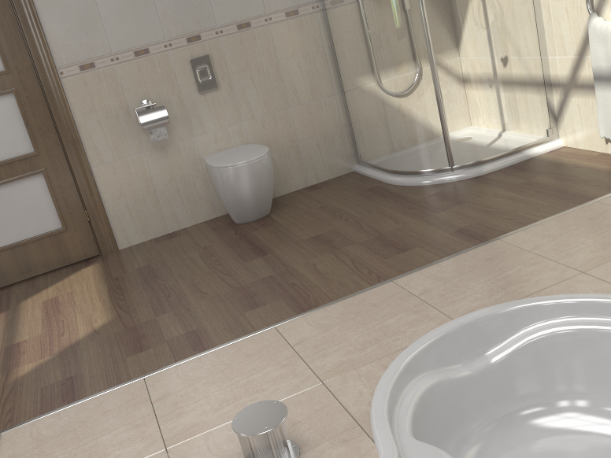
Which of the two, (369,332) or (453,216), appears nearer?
(369,332)

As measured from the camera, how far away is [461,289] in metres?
2.52

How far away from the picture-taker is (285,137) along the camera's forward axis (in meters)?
4.25

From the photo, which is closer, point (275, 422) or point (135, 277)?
point (275, 422)

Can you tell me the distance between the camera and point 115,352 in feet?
8.98

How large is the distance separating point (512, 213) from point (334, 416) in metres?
1.53

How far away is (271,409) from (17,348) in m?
1.65

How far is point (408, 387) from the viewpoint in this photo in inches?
82.9

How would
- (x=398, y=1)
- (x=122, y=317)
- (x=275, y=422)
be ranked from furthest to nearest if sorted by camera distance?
1. (x=398, y=1)
2. (x=122, y=317)
3. (x=275, y=422)

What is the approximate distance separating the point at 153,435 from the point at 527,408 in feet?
3.96

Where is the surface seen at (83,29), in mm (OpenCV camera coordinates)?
(-1188, -1070, 3727)

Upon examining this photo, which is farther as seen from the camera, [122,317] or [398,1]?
[398,1]

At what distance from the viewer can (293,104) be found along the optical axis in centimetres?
422

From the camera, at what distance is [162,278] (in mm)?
3405

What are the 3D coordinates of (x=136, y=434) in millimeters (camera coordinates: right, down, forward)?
(-513, 625, 2135)

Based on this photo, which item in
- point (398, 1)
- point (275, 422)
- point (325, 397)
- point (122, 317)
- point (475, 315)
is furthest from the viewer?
point (398, 1)

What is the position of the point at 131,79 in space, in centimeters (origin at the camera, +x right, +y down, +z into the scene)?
(-96, -83, 387)

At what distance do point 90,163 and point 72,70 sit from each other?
51 centimetres

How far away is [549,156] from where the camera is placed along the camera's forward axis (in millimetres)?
3750

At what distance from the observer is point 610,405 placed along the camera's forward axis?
2.23 meters

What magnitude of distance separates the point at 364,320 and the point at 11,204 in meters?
2.31

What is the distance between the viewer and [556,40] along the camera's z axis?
3.64 metres

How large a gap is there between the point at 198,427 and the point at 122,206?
217cm
